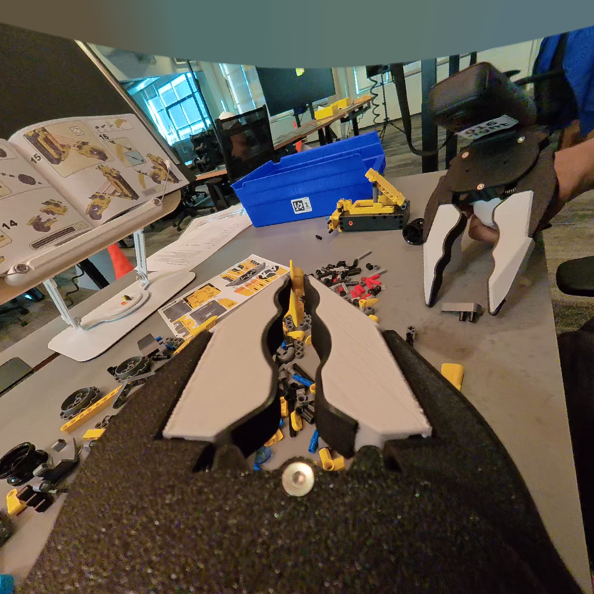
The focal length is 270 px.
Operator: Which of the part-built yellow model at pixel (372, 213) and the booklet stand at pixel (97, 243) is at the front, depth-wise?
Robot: the booklet stand
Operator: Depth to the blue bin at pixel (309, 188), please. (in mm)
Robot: 541mm
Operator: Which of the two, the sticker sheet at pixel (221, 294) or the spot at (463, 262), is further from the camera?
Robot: the sticker sheet at pixel (221, 294)
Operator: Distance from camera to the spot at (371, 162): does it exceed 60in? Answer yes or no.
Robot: no
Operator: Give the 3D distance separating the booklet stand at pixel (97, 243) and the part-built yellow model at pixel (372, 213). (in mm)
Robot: 394mm
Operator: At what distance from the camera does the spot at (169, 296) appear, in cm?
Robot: 46.9cm
